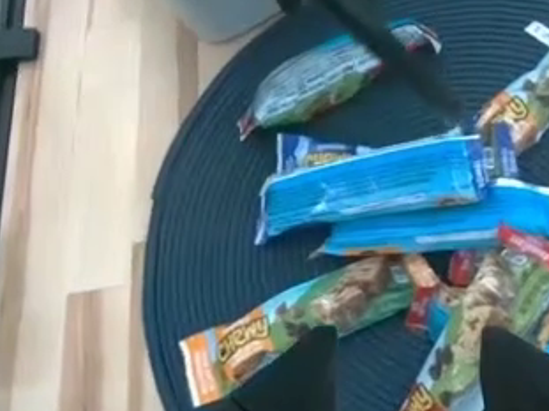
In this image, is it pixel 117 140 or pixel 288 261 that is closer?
pixel 288 261

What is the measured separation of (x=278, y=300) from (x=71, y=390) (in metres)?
0.141

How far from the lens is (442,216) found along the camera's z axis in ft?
0.896

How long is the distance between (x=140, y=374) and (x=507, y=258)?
0.704ft

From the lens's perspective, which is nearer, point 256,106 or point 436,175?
point 436,175

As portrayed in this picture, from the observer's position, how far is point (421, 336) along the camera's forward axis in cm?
28.5

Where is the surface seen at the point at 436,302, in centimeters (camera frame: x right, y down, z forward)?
(7.7, 4.6, 26.3)

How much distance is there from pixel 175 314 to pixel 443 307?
0.157 metres

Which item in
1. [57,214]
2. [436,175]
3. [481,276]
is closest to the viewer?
[481,276]

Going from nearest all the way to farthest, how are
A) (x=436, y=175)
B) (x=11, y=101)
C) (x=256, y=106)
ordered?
(x=436, y=175), (x=256, y=106), (x=11, y=101)

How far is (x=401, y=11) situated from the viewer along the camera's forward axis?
367mm

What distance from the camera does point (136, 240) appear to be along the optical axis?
367 mm

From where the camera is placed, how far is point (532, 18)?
0.335 m

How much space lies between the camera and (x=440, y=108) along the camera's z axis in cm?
33.2

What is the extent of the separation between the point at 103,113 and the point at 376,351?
0.821ft

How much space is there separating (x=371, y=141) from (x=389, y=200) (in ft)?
0.225

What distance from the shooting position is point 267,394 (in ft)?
0.247

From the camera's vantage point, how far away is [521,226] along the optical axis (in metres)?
0.255

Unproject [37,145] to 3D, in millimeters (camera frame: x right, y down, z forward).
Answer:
(-160, -40, 424)

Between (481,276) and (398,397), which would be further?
(398,397)

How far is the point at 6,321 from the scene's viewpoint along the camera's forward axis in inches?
14.85

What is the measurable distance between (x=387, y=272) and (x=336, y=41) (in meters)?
0.142

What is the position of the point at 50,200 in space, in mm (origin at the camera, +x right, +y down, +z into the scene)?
(-146, -2, 402)
